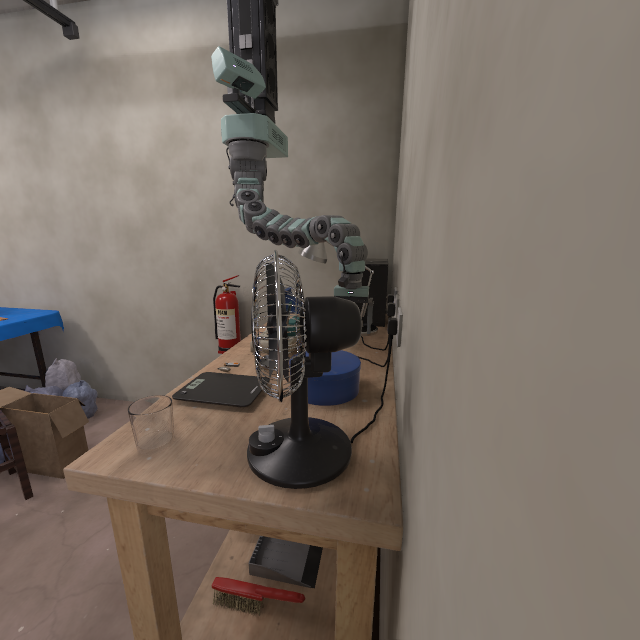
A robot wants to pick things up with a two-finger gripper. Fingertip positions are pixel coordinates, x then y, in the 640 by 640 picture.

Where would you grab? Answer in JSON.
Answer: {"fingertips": [[127, 431], [177, 418]]}

